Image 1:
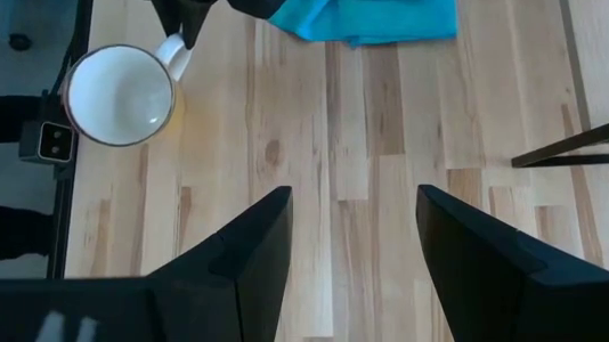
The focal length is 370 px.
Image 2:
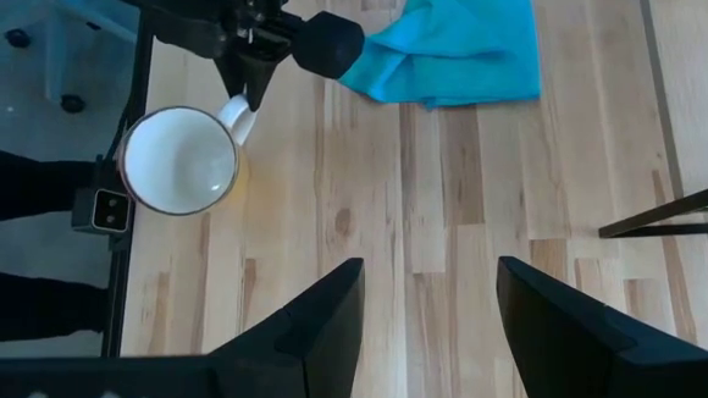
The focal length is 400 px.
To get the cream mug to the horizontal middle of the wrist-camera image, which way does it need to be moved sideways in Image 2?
right
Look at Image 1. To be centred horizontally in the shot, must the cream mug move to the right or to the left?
right
